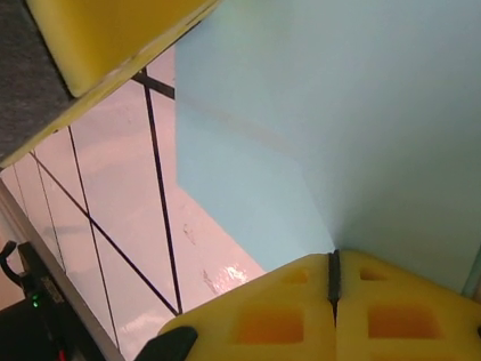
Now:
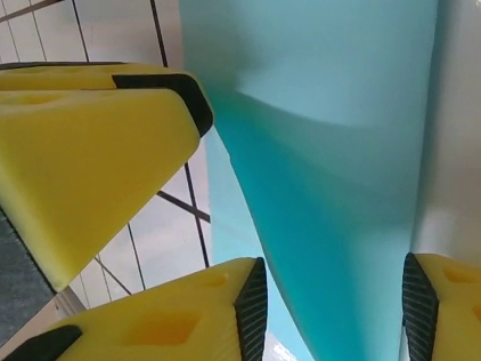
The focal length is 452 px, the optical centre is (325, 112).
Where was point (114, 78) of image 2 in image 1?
moved
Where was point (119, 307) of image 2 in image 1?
on the gripper
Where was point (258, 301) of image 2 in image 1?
on the gripper
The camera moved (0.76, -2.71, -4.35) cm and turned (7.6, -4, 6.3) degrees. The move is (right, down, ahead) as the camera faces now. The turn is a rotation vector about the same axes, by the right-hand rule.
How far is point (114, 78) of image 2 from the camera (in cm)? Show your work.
In image 1: it moved, so can't triangulate
Depth ~ 11.6 cm
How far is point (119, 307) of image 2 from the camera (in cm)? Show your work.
In image 1: it moves with the camera, so can't triangulate
Depth ~ 6.9 cm
